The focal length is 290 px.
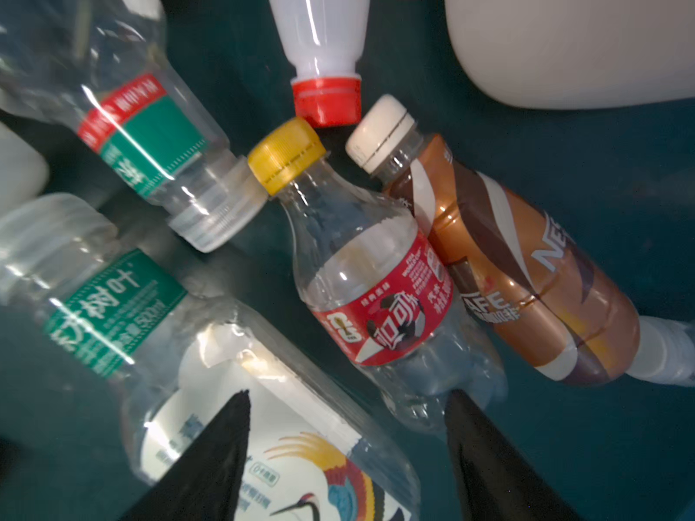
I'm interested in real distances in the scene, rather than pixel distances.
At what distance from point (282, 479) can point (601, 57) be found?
0.19 m

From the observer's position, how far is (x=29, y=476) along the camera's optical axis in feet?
0.52

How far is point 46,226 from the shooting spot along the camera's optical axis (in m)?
0.10

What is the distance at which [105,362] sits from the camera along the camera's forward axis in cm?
10.4

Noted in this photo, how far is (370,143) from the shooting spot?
12.6cm

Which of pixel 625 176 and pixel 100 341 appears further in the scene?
pixel 625 176

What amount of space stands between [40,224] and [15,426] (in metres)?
0.12

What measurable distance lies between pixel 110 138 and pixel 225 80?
0.201ft

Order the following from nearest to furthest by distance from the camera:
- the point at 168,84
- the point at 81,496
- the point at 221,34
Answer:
the point at 168,84, the point at 221,34, the point at 81,496

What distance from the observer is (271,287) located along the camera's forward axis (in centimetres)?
16.1

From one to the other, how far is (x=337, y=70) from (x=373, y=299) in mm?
86

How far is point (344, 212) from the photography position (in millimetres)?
113

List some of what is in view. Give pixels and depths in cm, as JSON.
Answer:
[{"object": "red-labelled bottle", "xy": [384, 316], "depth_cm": 11.3}]

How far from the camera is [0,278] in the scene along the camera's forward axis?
0.309 ft

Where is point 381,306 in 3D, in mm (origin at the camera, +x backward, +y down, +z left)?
(-111, 16, -13)

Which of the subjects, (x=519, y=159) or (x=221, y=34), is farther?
(x=519, y=159)

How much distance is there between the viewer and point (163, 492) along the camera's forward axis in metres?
0.06

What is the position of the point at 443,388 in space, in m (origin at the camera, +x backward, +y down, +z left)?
(-0.126, 0.050, -0.040)
